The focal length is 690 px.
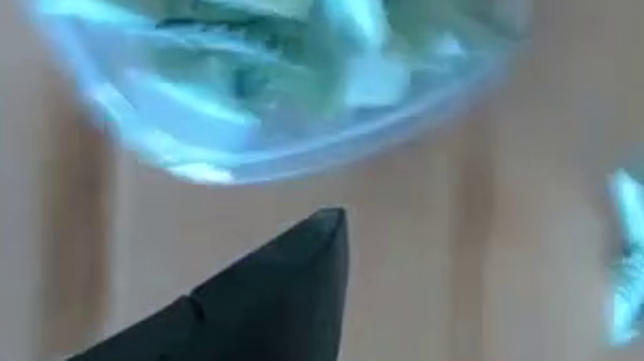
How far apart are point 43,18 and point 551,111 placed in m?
0.13

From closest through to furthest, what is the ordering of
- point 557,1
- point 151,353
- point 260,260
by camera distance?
point 151,353, point 260,260, point 557,1

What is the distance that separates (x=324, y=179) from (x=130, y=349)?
0.12 metres

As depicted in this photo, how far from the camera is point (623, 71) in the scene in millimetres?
185

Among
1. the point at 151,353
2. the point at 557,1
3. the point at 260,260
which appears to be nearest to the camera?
the point at 151,353

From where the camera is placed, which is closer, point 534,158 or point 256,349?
point 256,349

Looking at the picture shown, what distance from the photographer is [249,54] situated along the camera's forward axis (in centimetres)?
14.6

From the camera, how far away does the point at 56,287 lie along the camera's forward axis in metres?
0.18

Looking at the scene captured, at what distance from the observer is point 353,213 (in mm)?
186

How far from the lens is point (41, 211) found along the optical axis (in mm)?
182

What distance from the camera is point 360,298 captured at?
0.19 meters

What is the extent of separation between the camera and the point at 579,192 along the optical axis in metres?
0.19

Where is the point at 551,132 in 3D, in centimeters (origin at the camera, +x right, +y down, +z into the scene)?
(6.5, -1.3, 18.6)

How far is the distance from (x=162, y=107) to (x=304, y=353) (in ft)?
0.25

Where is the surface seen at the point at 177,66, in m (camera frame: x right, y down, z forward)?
(-0.029, -0.023, 0.147)

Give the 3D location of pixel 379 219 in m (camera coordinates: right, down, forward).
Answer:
(0.016, 0.010, 0.186)

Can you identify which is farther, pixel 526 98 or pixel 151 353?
pixel 526 98

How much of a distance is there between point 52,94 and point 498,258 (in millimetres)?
122

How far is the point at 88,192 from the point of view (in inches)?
7.17

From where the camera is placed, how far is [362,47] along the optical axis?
152mm

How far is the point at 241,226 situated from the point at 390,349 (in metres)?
0.05

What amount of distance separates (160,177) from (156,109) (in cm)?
3.6
